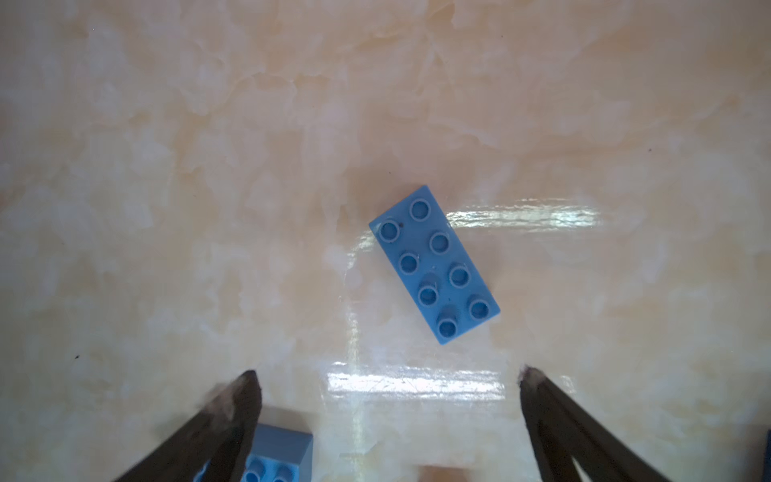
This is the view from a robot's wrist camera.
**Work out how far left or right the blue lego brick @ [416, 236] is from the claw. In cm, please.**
right by 1.3 centimeters

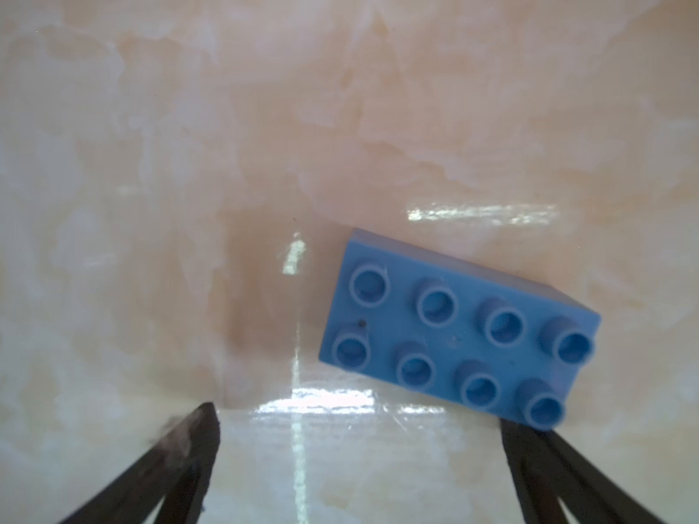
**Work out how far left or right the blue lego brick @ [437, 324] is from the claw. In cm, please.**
right by 1.9 centimeters

